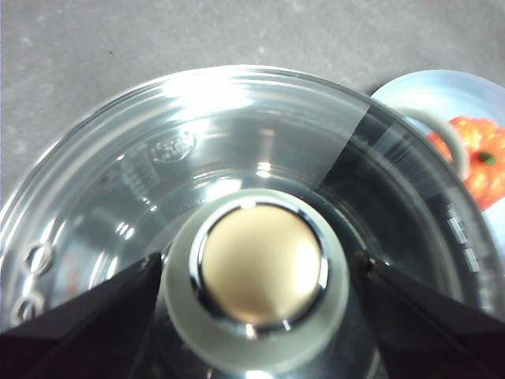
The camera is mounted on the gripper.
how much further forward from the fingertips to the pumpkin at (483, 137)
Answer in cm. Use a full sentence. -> The gripper's remaining advance to be level with the pumpkin at (483, 137) is 17.6cm.
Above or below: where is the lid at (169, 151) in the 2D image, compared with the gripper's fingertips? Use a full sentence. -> In the 2D image, the lid at (169, 151) is above the gripper's fingertips.
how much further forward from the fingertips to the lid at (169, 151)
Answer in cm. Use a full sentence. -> The gripper's remaining advance to be level with the lid at (169, 151) is 9.1cm.
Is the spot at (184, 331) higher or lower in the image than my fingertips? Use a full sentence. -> The spot at (184, 331) is lower in the image.
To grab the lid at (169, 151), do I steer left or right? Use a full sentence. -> Relative to my fingers, the lid at (169, 151) is on my left.
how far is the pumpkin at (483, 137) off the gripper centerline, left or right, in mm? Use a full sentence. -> The left/right gap between the gripper fingers and the pumpkin at (483, 137) measures 184mm right.
